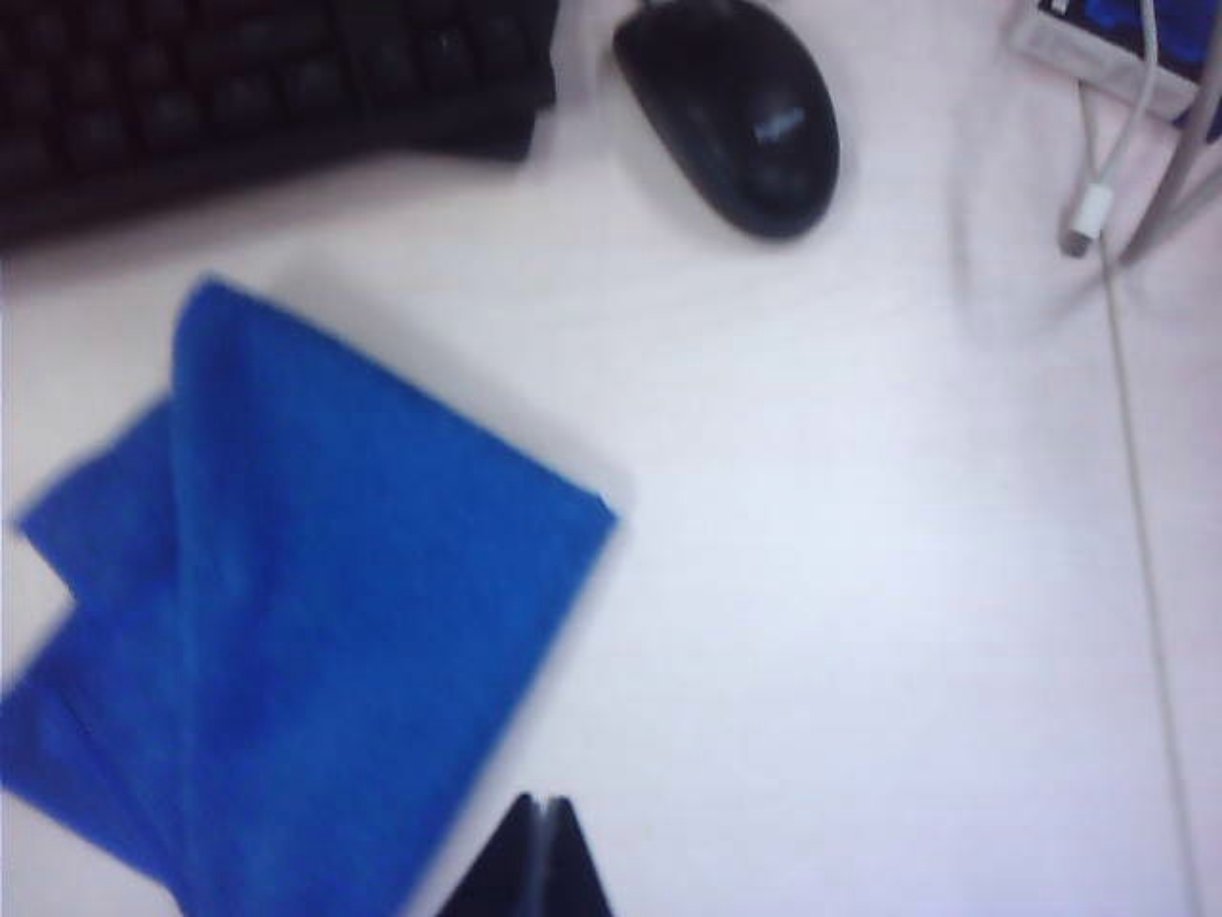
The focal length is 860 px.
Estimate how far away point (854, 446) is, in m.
0.321
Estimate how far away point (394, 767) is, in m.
0.264
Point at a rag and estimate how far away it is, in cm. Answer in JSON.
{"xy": [287, 610], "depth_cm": 27.3}
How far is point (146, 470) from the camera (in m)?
0.289
